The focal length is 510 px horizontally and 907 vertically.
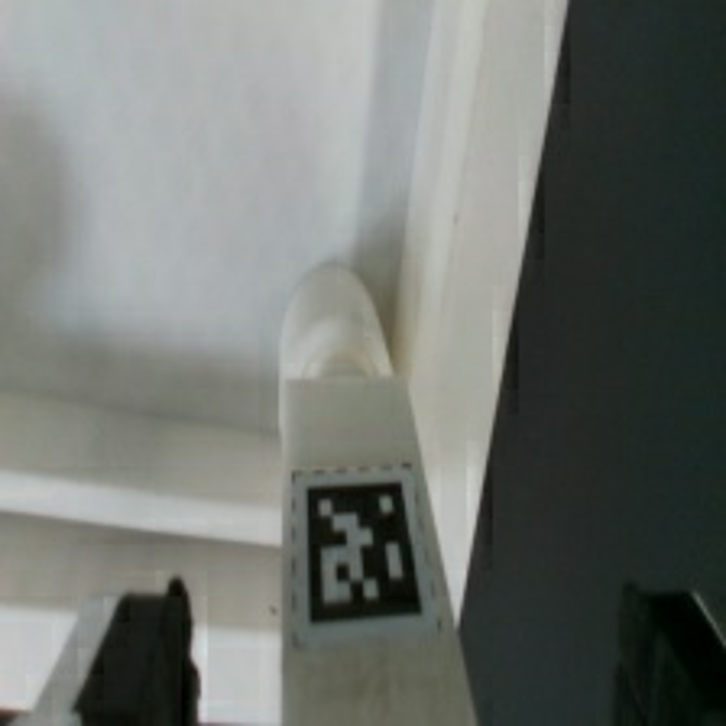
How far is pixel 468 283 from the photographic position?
14.0 centimetres

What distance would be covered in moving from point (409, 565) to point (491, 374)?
60mm

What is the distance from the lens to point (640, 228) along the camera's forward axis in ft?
0.58

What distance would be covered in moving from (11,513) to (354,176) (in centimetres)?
12.0

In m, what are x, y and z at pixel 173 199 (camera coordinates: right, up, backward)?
(-0.056, 0.026, -0.148)

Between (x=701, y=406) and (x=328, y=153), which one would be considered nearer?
(x=328, y=153)

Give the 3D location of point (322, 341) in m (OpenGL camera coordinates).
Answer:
(-0.012, 0.002, -0.137)

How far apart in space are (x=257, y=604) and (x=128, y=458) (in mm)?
46

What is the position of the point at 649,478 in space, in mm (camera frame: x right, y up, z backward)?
(111, -27, -203)

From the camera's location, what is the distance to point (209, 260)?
0.503ft

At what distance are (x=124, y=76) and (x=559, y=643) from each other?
19.7 cm

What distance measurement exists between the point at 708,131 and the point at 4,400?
0.23 meters

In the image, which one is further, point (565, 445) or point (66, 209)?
point (565, 445)

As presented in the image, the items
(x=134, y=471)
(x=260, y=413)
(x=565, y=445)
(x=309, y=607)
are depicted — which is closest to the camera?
(x=309, y=607)

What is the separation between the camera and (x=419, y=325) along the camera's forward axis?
141 mm

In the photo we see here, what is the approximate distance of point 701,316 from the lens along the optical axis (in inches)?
7.49

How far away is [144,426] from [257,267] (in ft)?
0.15

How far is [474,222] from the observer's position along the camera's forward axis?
0.14m

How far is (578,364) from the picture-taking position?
0.19m

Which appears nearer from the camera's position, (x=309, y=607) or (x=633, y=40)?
(x=309, y=607)

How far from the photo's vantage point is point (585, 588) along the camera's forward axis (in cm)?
21.0

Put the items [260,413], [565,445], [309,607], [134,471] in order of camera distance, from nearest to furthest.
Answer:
[309,607]
[134,471]
[260,413]
[565,445]

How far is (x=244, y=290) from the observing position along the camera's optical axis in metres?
0.16
